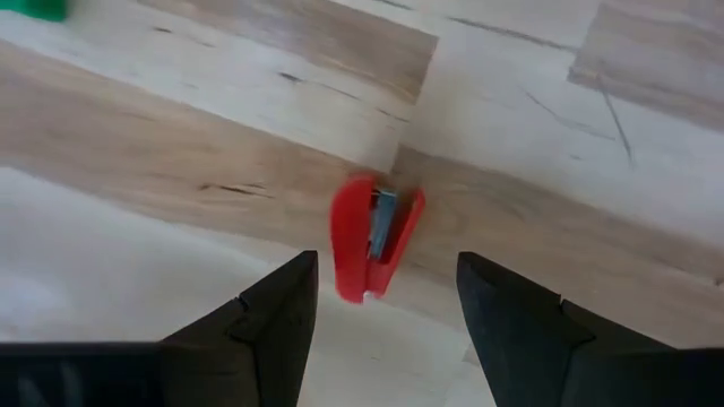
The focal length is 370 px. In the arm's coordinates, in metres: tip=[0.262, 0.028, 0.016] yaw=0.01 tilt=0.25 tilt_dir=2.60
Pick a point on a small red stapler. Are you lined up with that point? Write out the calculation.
Small red stapler: pixel (373, 235)
Where the gripper would land: (398, 269)
Error right in the image ~ -0.008 m
Error up in the image ~ 0.010 m
Image right, in the arm's axes = (cos(yaw), sin(yaw)) = (cos(0.01), sin(0.01)) = (1.000, 0.010)
Image up, in the arm's axes = (-sin(yaw), cos(yaw)) = (-0.010, 1.000)
Move = error right * image right + error up * image up = -0.008 * (1.000, 0.010) + 0.010 * (-0.010, 1.000) = (-0.008, 0.010) m
Goal = tip + move = (0.262, 0.028) + (-0.008, 0.010) = (0.254, 0.038) m
Distance to move = sqrt((-0.008)**2 + 0.010**2) = 0.013 m
Lined up (within 0.02 m)? 0.013 < 0.02, so yes
